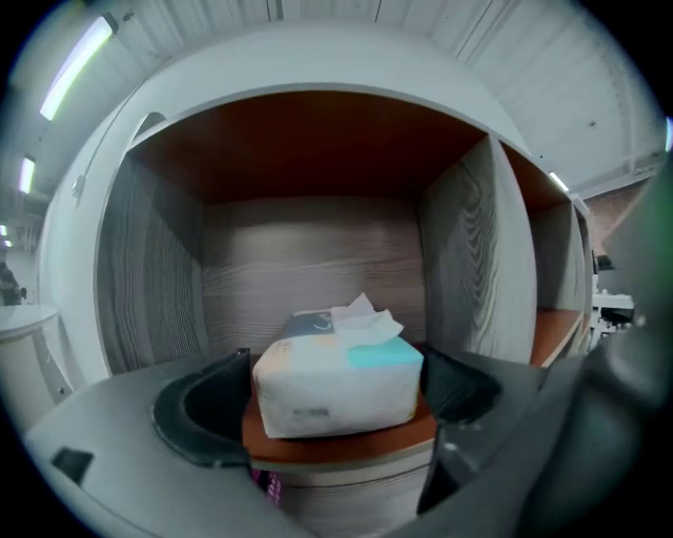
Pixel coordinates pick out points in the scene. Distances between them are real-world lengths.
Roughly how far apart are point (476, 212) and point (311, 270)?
0.185m

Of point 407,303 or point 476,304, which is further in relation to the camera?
point 407,303

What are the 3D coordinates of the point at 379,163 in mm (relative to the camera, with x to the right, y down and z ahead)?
(41, -105, 140)

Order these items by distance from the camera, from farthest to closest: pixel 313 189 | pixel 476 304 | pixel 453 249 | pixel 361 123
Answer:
pixel 313 189 → pixel 453 249 → pixel 476 304 → pixel 361 123

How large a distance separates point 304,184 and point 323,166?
38mm

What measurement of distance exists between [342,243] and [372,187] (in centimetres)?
8.1

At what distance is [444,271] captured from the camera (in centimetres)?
16.9

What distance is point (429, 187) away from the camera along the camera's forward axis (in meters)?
0.178

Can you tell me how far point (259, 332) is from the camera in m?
0.177

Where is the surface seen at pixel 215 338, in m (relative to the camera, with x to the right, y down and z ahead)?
(-0.164, 0.095, 0.170)

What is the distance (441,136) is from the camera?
94 mm

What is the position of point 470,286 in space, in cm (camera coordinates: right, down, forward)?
(13.2, 1.8, 13.1)

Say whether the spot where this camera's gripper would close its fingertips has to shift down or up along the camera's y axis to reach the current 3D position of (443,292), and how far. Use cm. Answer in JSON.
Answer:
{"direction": "up", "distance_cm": 2.3}

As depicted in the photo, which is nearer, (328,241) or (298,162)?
(298,162)

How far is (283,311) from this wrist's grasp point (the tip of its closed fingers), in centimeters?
10.3

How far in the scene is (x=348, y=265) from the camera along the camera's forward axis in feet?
0.638

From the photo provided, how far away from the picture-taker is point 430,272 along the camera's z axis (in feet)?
0.638

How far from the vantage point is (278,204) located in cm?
18.7

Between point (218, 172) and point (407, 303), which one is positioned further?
point (407, 303)

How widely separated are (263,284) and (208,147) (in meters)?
0.152

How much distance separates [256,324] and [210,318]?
0.218 ft

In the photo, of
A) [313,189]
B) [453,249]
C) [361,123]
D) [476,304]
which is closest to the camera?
[361,123]

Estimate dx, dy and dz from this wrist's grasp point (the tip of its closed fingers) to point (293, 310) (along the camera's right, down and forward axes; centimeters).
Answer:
(-6.1, -0.2, 7.3)

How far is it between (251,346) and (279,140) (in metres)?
0.225

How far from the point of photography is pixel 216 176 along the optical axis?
0.129 metres

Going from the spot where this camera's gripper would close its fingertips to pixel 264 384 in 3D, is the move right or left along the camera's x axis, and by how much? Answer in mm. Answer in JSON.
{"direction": "left", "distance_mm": 39}

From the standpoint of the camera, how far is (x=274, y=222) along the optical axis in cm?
18.6
